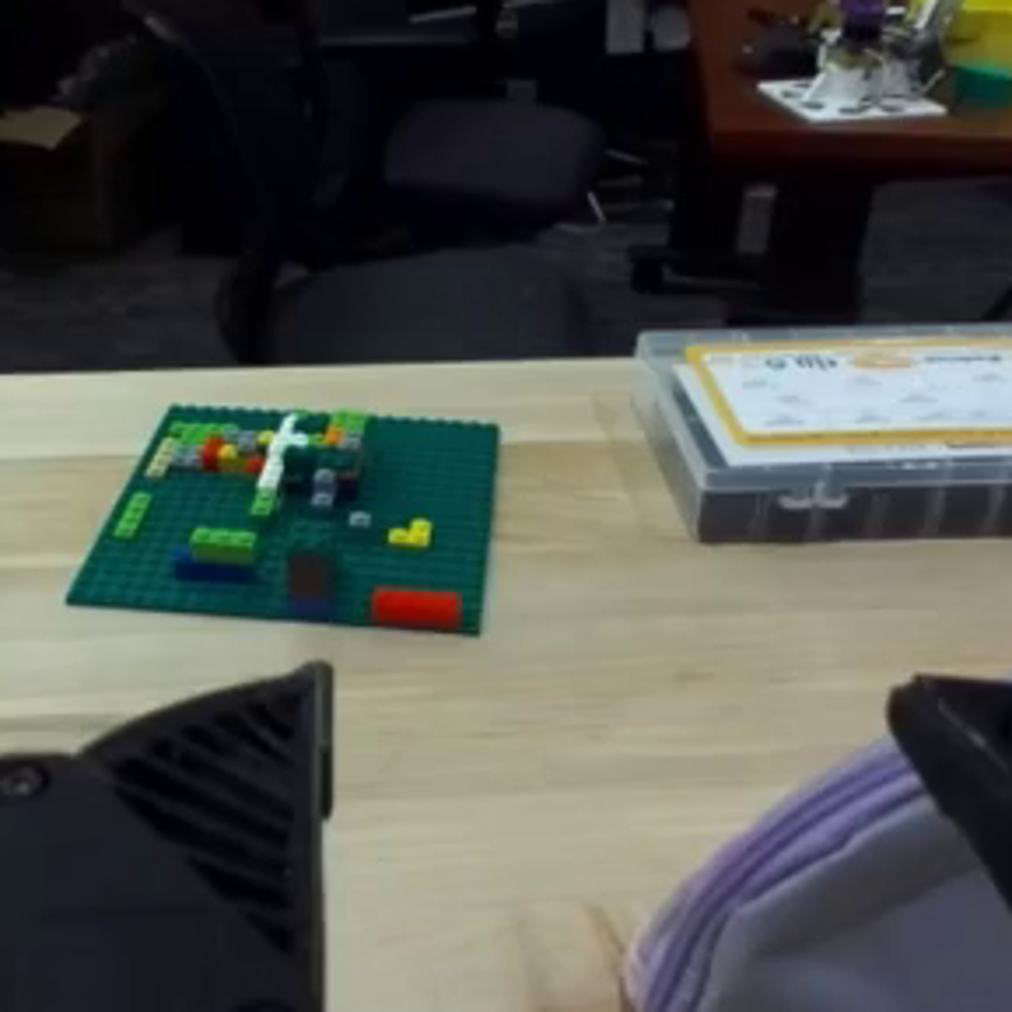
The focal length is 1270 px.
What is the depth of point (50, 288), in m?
2.924
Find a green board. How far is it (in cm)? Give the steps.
Pixel: (432, 460)
Endpoints: (117, 501), (488, 530)
Apparent size = sqrt((488 - 117)^2 + (530 - 501)^2) = 372 px
Physical size: about 15.7 cm
Distance = focal length * physical size / apparent size = 1270 * 15.7 / 372 = 53.6 cm
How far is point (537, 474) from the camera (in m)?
0.569
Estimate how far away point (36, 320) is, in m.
2.778
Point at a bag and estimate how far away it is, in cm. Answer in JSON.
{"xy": [835, 926], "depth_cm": 28.6}
